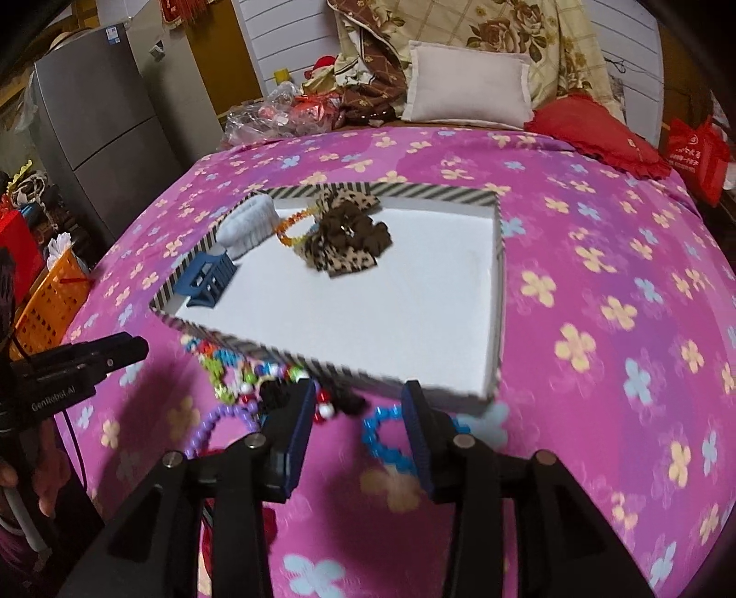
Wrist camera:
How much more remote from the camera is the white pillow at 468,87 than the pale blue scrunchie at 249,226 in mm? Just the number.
276

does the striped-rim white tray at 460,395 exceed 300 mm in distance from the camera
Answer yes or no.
No.

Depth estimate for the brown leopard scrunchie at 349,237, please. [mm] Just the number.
268

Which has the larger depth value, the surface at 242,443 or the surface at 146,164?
surface at 146,164

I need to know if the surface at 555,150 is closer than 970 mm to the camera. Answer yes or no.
Yes.

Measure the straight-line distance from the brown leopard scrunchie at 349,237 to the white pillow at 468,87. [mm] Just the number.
756

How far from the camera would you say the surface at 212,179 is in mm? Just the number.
598

